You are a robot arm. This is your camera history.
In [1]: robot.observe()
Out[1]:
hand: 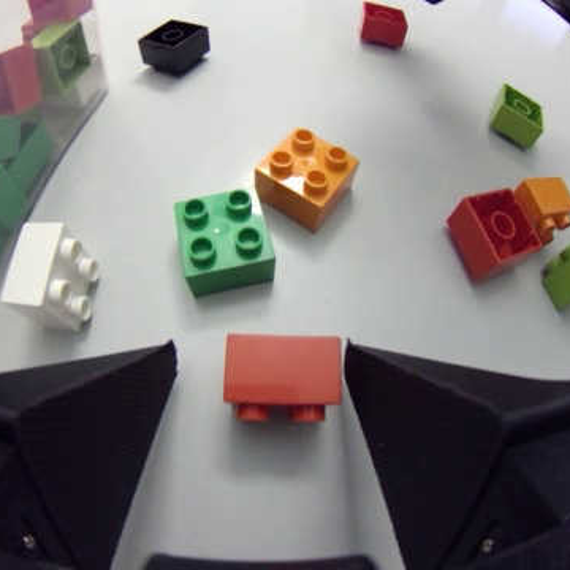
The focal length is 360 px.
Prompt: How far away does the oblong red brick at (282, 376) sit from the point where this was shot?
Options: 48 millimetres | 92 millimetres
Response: 92 millimetres

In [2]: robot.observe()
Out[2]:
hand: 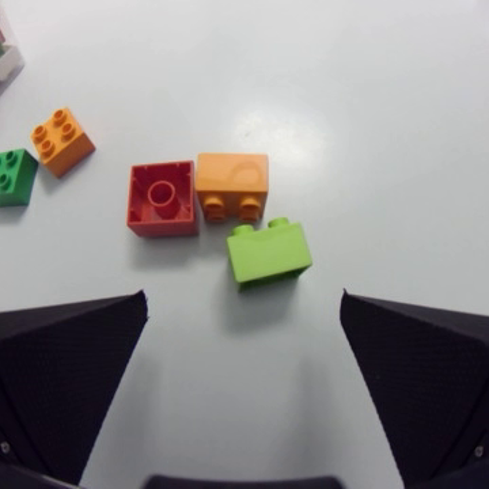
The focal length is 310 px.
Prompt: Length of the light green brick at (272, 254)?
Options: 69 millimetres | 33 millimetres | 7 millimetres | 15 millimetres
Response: 33 millimetres

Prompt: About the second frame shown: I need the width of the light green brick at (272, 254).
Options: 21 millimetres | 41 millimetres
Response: 21 millimetres

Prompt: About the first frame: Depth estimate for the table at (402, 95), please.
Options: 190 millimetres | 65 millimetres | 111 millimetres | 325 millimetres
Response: 190 millimetres

